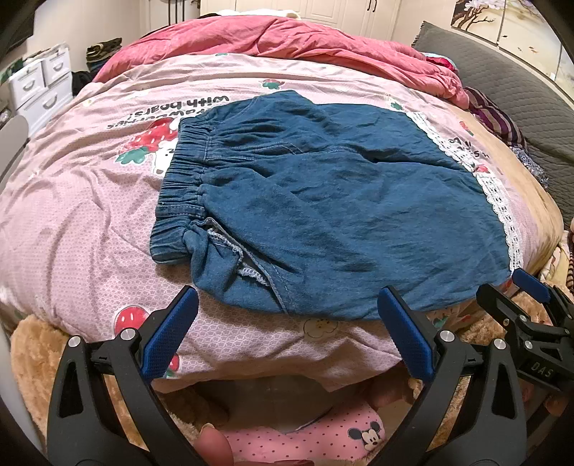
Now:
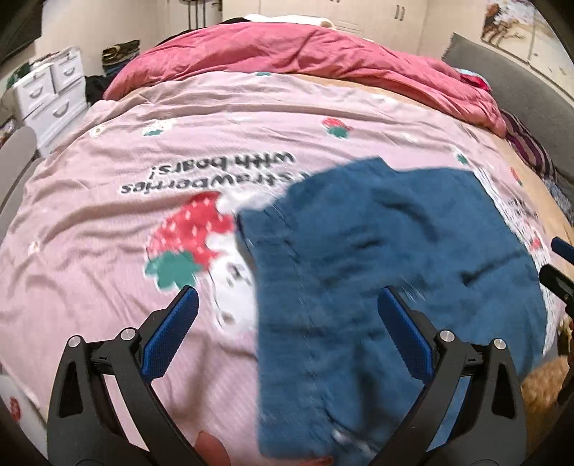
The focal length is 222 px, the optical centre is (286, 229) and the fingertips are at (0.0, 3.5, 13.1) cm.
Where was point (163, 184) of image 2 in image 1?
[136, 120]
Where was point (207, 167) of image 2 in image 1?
[168, 108]
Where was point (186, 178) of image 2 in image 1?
[152, 115]
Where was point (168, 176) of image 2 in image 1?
[140, 116]
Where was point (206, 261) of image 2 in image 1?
[155, 149]
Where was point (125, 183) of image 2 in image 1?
[110, 124]
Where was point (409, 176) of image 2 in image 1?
[326, 106]
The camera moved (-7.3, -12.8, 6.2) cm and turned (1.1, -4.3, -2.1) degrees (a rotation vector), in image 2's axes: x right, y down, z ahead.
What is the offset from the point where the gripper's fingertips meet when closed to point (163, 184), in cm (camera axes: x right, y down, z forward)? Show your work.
Match in image 1: (136, 120)
Lens distortion: too large to triangulate
Estimated depth ≈ 22.6 cm
Right of the camera ≈ -14.4 cm
Down from the camera ≈ -5.2 cm
Offset = (right, down, depth) − fingertips = (-14.4, -5.2, 22.6) − (0.0, 3.5, 13.1) = (-14.4, -8.7, 9.5) cm
Would the fingertips close on that exact spot? no
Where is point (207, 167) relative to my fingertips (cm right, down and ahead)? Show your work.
Match in image 1: (168, 108)
Lens distortion: too large to triangulate
Estimated depth ≈ 24.7 cm
Right of the camera ≈ -9.4 cm
Down from the camera ≈ -7.4 cm
Offset = (right, down, depth) − fingertips = (-9.4, -7.4, 24.7) − (0.0, 3.5, 13.1) = (-9.4, -10.9, 11.6) cm
Would the fingertips close on that exact spot? no
